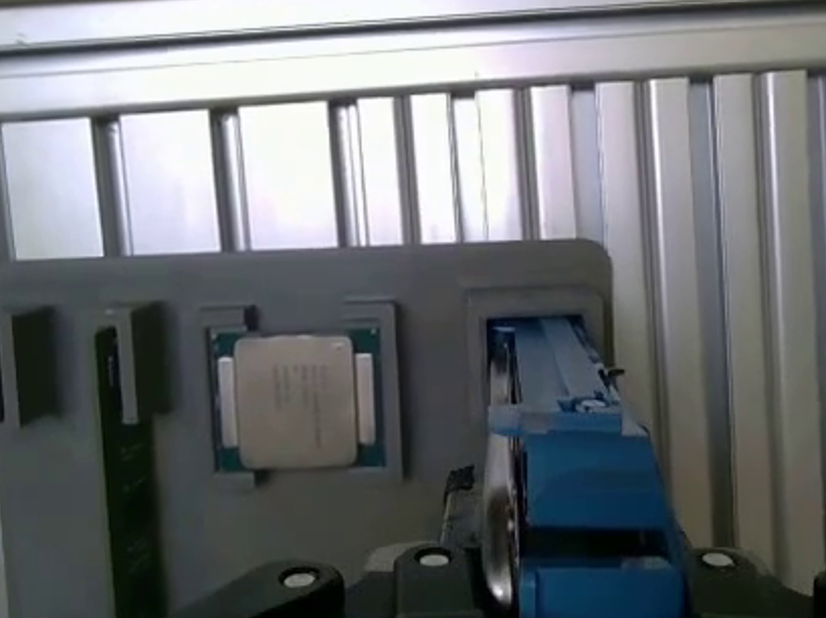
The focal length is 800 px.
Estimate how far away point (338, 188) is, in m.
0.270
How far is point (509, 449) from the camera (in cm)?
13.6
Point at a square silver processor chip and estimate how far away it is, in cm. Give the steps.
Position in the image: (295, 378)
Edges: (293, 335), (297, 466)
Size in the image = √((297 − 293)² + (466 − 335)²) = 131 px
True size ≈ 4.2 cm
Distance = focal length × true size ÷ size in the image = 800 × 4.2 ÷ 131 = 25.6 cm
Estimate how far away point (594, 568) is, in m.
0.108
